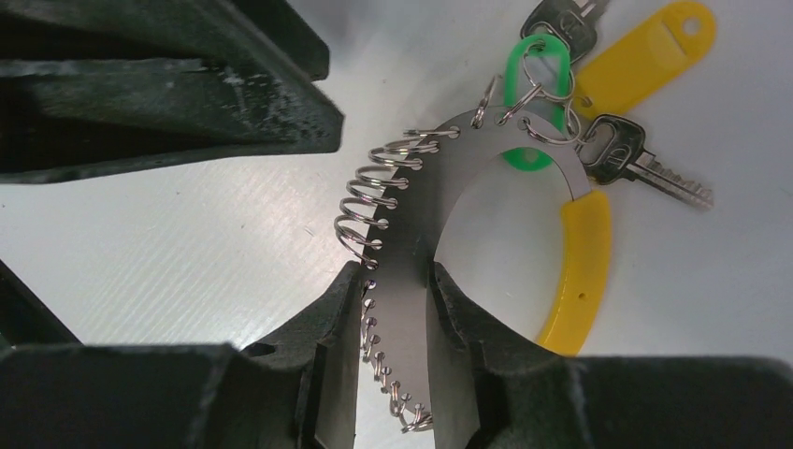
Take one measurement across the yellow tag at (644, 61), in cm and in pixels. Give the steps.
Actual size ≈ 2.2 cm
Edges: (625, 35), (662, 86)
Apparent size = √((662 − 625)² + (86 − 35)²) = 63 px
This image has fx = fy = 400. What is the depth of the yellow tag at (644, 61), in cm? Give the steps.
Depth = focal length × actual size ÷ apparent size = 400 × 2.2 ÷ 63 = 14.0 cm
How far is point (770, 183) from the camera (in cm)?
13.7
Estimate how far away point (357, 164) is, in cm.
17.0
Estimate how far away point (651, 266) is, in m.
0.152
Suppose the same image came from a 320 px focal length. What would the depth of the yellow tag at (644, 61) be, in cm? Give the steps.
Depth = focal length × actual size ÷ apparent size = 320 × 2.2 ÷ 63 = 11.2 cm
